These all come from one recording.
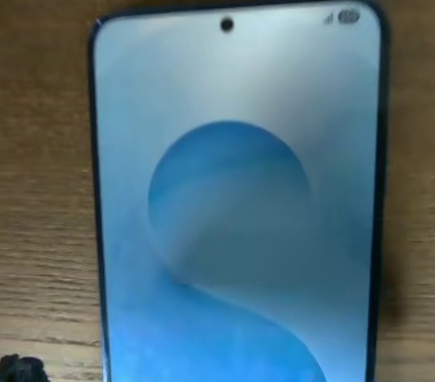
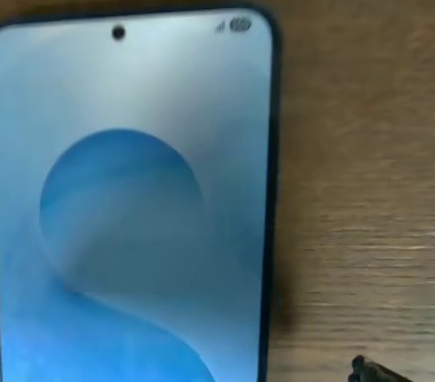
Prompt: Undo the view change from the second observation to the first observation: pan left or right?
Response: right

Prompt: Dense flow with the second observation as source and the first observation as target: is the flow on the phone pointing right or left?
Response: right

